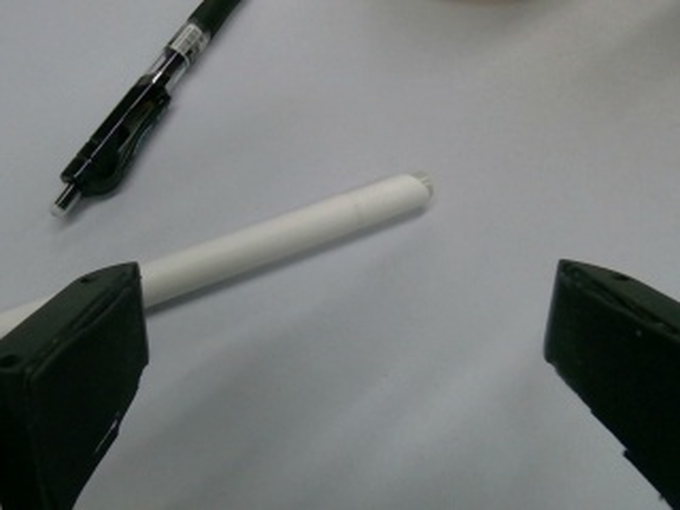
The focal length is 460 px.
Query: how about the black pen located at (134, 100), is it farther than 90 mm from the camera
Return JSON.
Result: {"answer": true}
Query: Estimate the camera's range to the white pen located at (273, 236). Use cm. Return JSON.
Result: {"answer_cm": 14.4}
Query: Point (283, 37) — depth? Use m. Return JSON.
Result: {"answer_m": 0.198}
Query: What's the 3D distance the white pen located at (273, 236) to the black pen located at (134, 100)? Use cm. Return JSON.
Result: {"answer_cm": 7.4}
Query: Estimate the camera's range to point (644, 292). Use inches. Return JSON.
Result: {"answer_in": 3.2}
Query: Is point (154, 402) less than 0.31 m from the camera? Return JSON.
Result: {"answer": true}
